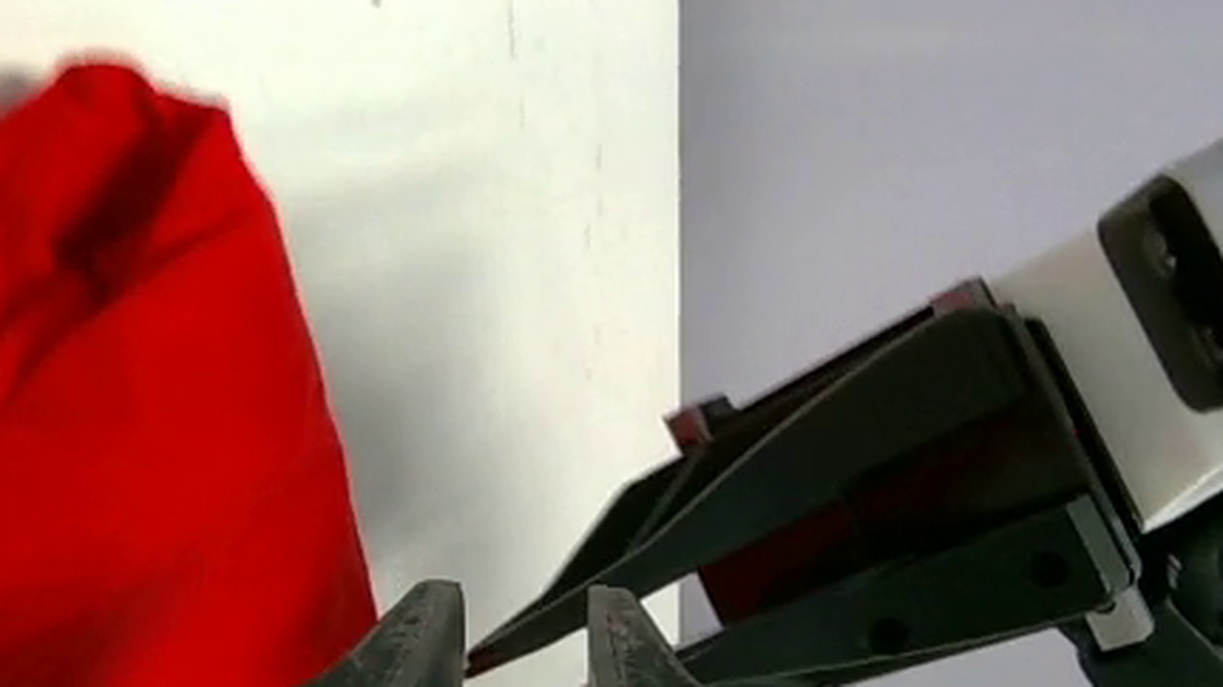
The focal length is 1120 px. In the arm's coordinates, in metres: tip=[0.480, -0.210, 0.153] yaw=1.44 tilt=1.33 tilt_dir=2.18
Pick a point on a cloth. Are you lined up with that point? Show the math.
Cloth: at (21, 529)
Going straight down, the gripper lands at: (28, 562)
Gap right in the image ~ -0.002 m
Gap up in the image ~ 0.006 m
Image right, in the arm's axes = (cos(yaw), sin(yaw)) = (cos(1.44), sin(1.44)) = (0.130, 0.991)
Image up, in the arm's axes = (-sin(yaw), cos(yaw)) = (-0.991, 0.130)
Move = gap right * image right + gap up * image up = -0.002 * (0.130, 0.991) + 0.006 * (-0.991, 0.130) = (-0.006, -0.001) m
Goal = tip + move = (0.480, -0.210) + (-0.006, -0.001) = (0.474, -0.211) m
Length of the move = sqrt((-0.006)**2 + (-0.001)**2) = 0.006 m
Lined up (within 0.02 m)? 0.006 < 0.02, so yes
